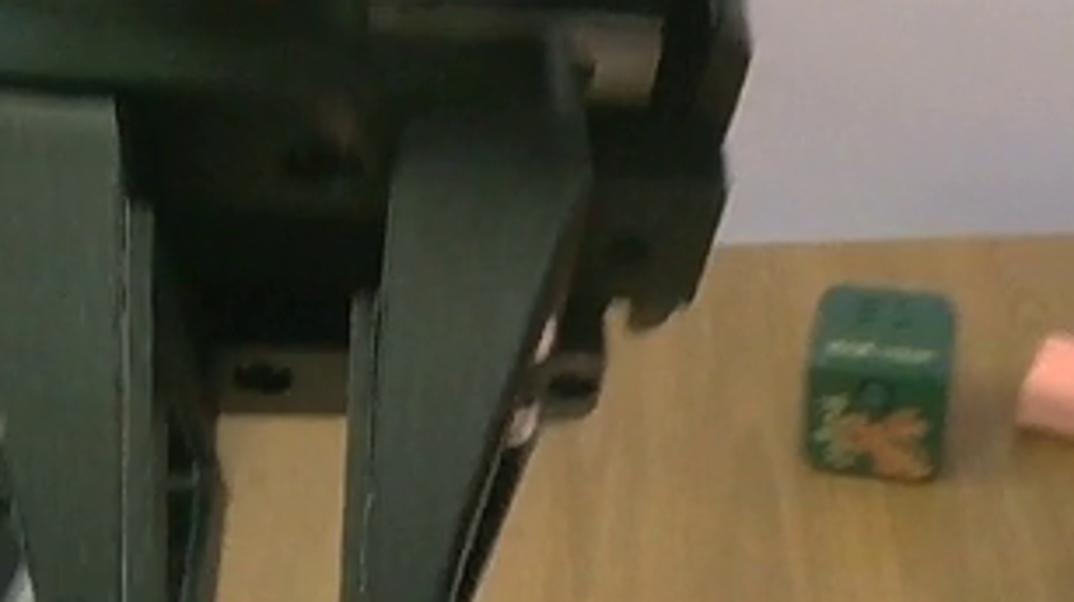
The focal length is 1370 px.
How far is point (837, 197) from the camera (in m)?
0.74
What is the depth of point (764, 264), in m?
0.68
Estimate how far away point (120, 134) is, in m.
0.13
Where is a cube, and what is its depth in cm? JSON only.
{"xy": [883, 344], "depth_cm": 52.9}
